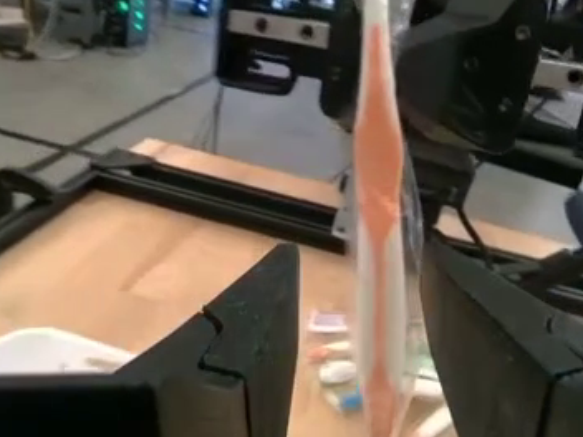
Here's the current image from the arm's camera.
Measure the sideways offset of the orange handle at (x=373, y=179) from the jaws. 6 millimetres to the right
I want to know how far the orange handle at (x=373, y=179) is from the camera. Approximately 129 millimetres
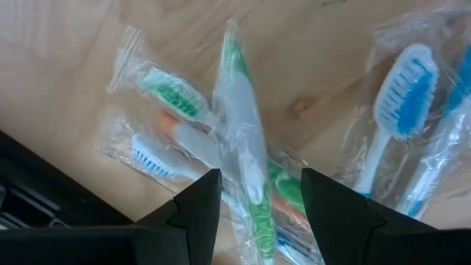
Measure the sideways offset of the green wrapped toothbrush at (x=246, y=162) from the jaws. 6 millimetres to the left
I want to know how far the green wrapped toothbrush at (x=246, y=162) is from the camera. Approximately 117 millimetres
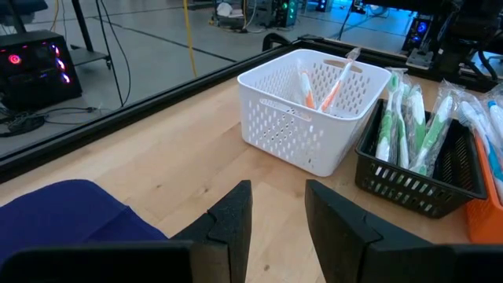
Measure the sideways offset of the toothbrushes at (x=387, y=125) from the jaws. 153 millimetres to the right
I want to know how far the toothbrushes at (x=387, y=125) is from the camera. Approximately 310 millimetres
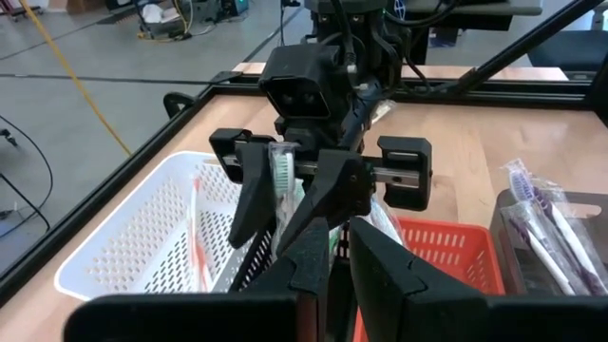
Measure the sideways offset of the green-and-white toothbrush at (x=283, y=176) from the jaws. 28 millimetres to the left
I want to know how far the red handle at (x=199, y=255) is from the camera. Approximately 345 millimetres
